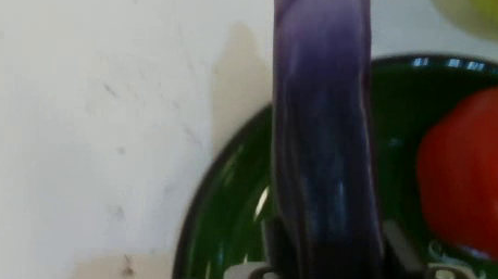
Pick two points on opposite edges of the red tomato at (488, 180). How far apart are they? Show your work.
Actual size ≈ 6.8 cm
Endpoints: (488, 89), (488, 255)
Size in pixels = 255 - 89 = 166 px
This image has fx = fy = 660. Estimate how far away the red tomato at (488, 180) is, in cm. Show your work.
Depth = focal length × actual size / size in pixels = 660 × 6.8 / 166 = 27.0 cm
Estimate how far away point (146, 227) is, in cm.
31.8
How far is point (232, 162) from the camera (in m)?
0.289
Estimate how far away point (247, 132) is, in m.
0.291
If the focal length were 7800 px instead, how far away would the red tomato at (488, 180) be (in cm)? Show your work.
Depth = focal length × actual size / size in pixels = 7800 × 6.8 / 166 = 319.5 cm
